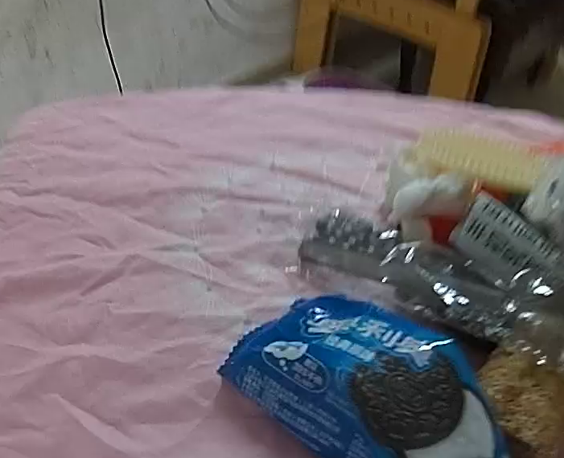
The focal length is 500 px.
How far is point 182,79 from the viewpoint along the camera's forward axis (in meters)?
1.460

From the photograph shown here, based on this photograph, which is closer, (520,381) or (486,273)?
(520,381)

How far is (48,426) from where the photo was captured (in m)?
0.170

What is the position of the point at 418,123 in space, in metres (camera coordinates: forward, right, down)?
(0.316, 0.087, -0.073)

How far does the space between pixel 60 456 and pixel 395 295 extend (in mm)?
155

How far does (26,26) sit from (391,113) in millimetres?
1035

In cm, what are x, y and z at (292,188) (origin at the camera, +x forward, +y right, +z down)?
(26.5, 0.5, -2.2)

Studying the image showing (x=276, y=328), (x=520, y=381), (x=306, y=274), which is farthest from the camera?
(x=306, y=274)

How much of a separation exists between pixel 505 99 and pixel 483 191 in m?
1.909

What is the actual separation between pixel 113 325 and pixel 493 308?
0.158 metres

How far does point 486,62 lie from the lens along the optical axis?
55.42 inches

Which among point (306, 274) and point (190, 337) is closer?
point (190, 337)

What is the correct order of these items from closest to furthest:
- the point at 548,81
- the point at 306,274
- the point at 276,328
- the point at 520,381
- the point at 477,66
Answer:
the point at 520,381 < the point at 276,328 < the point at 306,274 < the point at 477,66 < the point at 548,81

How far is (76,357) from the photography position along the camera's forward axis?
0.192 metres

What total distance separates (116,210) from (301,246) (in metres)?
0.100

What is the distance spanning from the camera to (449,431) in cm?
13.9

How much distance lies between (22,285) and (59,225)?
0.041 meters

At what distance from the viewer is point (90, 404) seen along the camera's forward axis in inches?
6.99

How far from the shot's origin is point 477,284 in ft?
0.620

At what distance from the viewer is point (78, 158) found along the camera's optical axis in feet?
0.944

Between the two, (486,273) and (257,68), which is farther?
(257,68)

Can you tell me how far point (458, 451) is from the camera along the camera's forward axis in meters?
0.134

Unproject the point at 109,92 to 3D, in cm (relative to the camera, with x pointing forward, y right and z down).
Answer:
(128.4, -47.5, -39.7)
